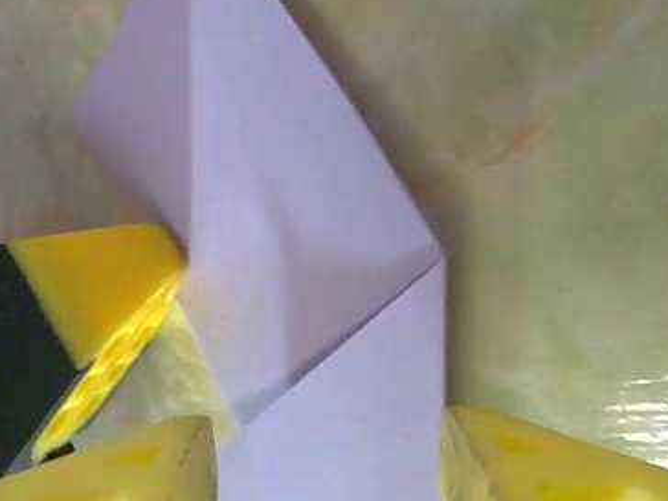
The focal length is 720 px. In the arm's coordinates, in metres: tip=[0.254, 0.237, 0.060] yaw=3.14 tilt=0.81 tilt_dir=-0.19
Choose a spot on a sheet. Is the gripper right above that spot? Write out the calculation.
Sheet: at (252, 200)
Where the gripper would land: (518, 314)
Offset right in the image: about -0.068 m
Offset up in the image: about 0.005 m
Image right, in the arm's axes = (cos(yaw), sin(yaw)) = (cos(3.14), sin(3.14)) = (-1.000, 0.002)
Image up, in the arm's axes = (-sin(yaw), cos(yaw)) = (-0.002, -1.000)
Move = offset right * image right + offset up * image up = -0.068 * (-1.000, 0.002) + 0.005 * (-0.002, -1.000) = (0.068, -0.005) m
New position = tip + move = (0.254, 0.237) + (0.068, -0.005) = (0.322, 0.232) m
Length of the move = sqrt(0.068^2 + (-0.005)^2) = 0.068 m
Lined up (within 0.02 m)? 0.068 >= 0.02, so no
